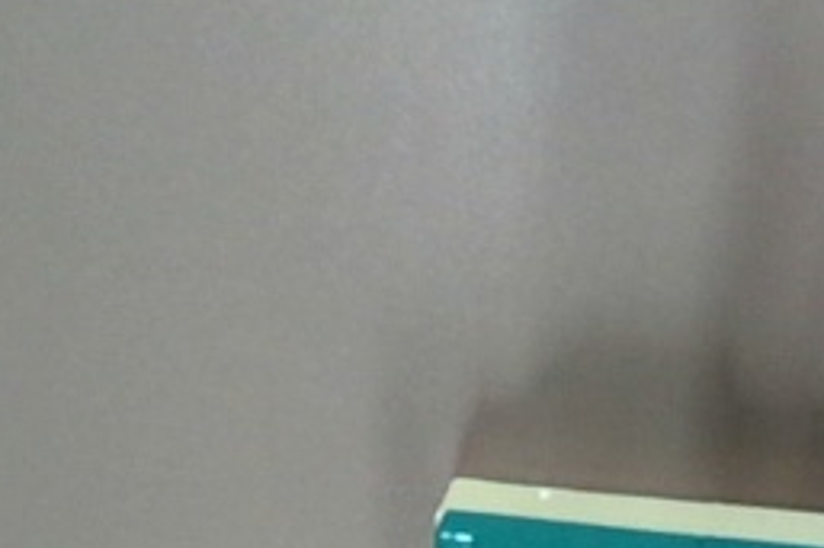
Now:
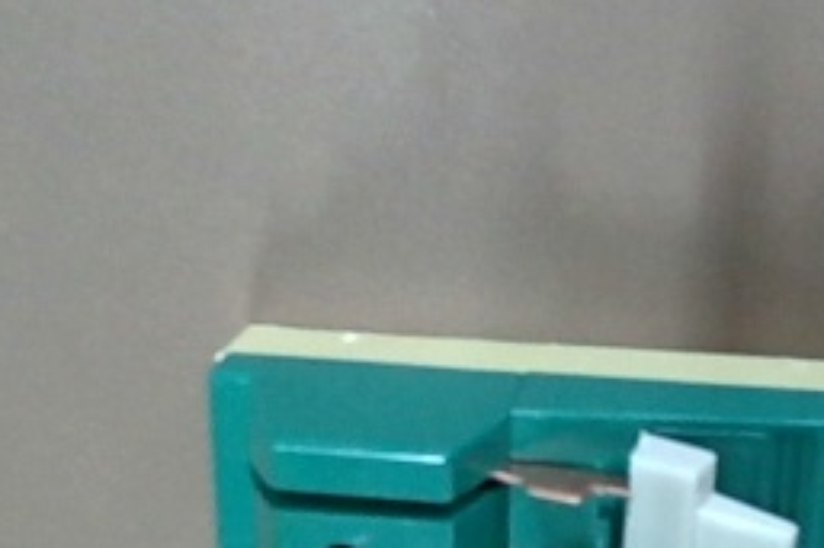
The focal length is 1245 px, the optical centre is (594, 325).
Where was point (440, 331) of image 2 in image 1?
[619, 487]
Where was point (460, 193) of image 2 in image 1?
[645, 374]
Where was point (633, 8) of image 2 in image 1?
[804, 230]
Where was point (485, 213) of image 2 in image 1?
[666, 391]
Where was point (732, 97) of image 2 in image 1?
out of view
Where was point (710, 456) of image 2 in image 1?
out of view
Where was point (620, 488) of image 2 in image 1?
out of view
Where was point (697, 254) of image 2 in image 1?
out of view
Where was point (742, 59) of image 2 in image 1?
out of view
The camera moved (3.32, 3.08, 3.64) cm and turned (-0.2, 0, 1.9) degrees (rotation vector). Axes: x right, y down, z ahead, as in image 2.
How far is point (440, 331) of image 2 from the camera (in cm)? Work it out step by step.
Same point in image 1: (619, 487)
Lens distortion: small
With the camera's turn undone = (619, 487) rotated by (0.2, 0, -1.9) degrees = (624, 482)
Parallax in x = 624 − 440 = 184 px
Pixels from centre = 624 − 594 = 30 px
Depth = (focal length × move right − pixels from centre × move ahead) ÷ parallax = (1245 × 3.32 − 30 × 3.64) ÷ 184 = (4133.4 − 109.2) ÷ 184 = 4024.2 ÷ 184 = 21.9 cm
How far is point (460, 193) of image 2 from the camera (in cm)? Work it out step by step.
Same point in image 1: (645, 374)
Lens distortion: small
With the camera's turn undone = (645, 374) rotated by (0.2, 0, -1.9) degrees = (647, 368)
Parallax in x = 647 − 460 = 187 px
Pixels from centre = 647 − 594 = 53 px
Depth = (focal length × move right − pixels from centre × move ahead) ÷ parallax = (1245 × 3.32 − 53 × 3.64) ÷ 187 = (4133.4 − 192.92) ÷ 187 = 3940.48 ÷ 187 = 21.1 cm
